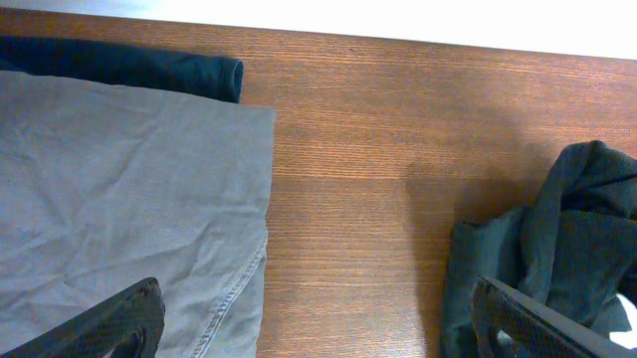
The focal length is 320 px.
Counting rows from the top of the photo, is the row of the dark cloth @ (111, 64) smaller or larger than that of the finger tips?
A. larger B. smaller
B
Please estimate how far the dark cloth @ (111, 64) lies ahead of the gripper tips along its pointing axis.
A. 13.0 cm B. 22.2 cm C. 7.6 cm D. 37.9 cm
B
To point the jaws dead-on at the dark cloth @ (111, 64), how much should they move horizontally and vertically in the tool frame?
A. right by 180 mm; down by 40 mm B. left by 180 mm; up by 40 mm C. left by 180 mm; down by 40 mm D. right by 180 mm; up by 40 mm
B
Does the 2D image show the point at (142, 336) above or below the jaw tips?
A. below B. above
A
